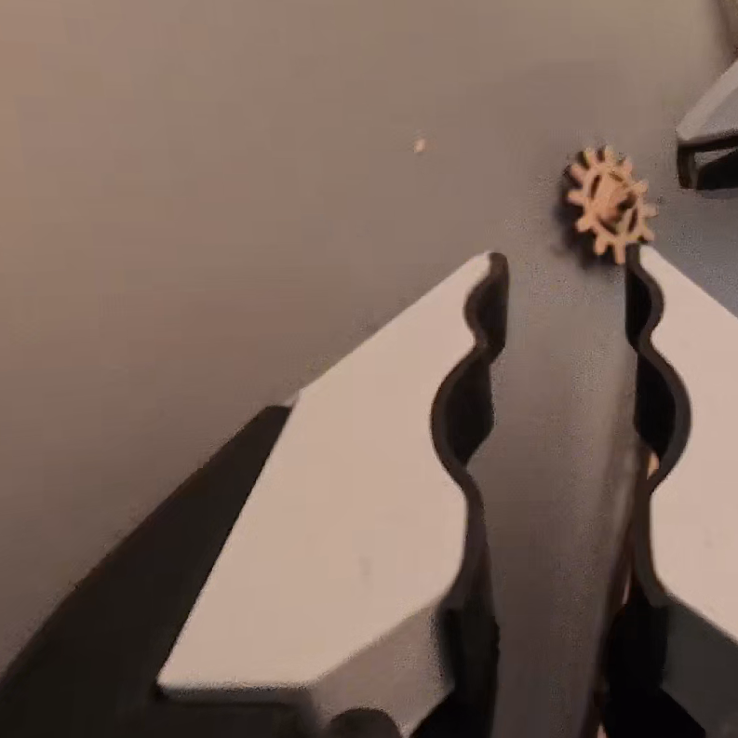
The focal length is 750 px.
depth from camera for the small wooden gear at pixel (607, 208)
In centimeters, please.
17.0

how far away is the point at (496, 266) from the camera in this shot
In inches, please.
4.8

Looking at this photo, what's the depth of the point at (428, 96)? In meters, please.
0.157

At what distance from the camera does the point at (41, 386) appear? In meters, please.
0.121

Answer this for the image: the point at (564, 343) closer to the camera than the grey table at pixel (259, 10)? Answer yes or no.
No.

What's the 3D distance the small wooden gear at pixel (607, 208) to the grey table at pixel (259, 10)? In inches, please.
3.3

